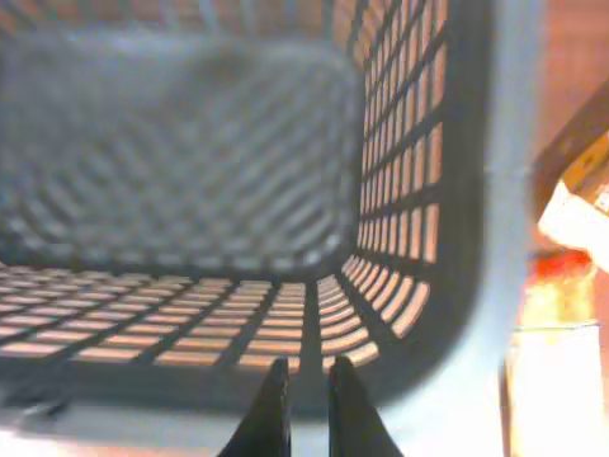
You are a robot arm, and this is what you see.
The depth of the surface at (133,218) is 40.3 centimetres.
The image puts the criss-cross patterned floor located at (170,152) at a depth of 40.4 centimetres.
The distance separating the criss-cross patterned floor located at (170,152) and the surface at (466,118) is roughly 31.5 centimetres.
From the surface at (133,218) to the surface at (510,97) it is 35.6 centimetres.
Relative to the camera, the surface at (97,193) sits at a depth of 40.5 centimetres.
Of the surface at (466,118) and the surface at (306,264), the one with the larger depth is the surface at (306,264).
